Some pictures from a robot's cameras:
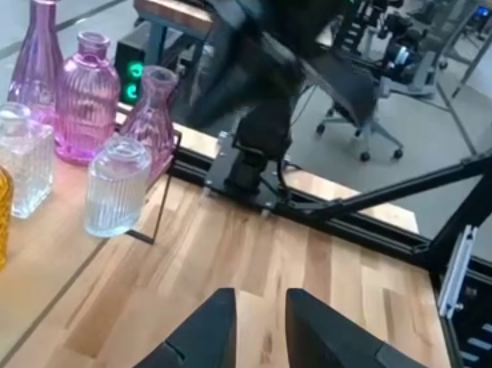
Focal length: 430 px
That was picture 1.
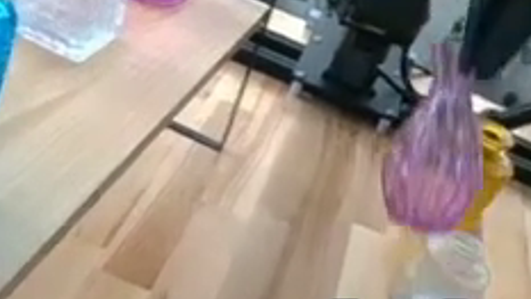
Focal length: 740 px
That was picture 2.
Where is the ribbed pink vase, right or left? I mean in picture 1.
left
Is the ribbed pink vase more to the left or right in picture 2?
right
